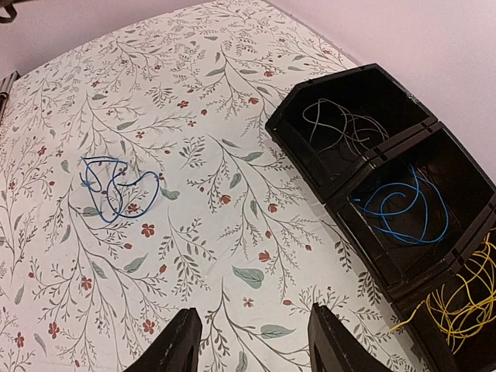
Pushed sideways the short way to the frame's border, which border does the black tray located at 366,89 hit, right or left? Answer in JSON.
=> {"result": "right"}
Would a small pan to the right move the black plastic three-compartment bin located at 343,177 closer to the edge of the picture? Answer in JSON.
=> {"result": "no"}
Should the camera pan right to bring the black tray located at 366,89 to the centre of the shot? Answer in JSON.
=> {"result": "yes"}
